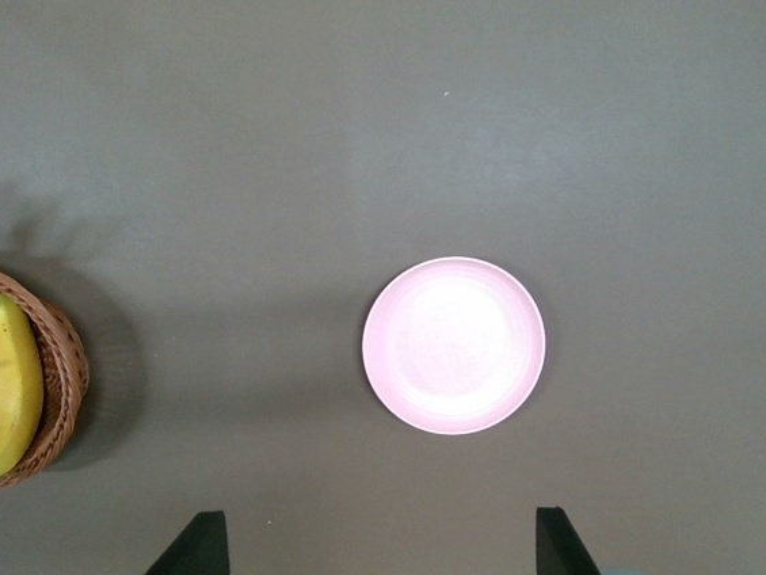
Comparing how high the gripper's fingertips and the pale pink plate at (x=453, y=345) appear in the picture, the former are lower.
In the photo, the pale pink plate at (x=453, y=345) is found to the right of the gripper.
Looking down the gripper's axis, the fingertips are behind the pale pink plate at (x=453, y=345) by 42.0 cm.
